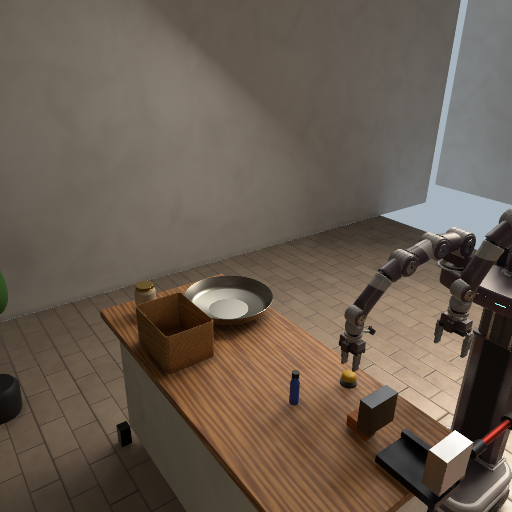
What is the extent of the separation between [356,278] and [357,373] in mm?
2743

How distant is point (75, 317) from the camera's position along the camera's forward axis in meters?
3.88

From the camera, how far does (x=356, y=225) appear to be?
5940 millimetres

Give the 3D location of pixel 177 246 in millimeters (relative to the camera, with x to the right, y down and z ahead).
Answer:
(-757, -92, 4556)

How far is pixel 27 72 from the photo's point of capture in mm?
3308

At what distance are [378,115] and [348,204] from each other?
3.617ft

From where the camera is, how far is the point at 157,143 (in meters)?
4.07

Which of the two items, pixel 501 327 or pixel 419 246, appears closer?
pixel 419 246

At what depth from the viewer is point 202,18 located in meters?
3.92

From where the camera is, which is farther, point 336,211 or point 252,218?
point 336,211

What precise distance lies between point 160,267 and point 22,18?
227.0 centimetres

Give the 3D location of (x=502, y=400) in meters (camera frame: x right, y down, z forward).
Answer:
(1.107, 0.649, 2.123)

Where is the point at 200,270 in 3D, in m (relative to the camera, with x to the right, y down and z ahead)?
(-0.553, 0.144, 4.706)

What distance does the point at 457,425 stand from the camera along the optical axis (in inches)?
92.85

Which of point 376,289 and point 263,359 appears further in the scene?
point 263,359

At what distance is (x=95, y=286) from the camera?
13.731ft

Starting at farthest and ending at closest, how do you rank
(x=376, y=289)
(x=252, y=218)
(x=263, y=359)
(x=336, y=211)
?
(x=336, y=211) > (x=252, y=218) > (x=263, y=359) > (x=376, y=289)

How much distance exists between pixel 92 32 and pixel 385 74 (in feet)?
11.06

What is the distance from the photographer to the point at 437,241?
1.80 meters

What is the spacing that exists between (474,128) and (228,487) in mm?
6816

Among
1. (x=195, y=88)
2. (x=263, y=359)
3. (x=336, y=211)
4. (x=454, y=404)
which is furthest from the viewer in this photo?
(x=336, y=211)

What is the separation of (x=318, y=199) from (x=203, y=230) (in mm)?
1548

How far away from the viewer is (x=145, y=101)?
3.88 meters
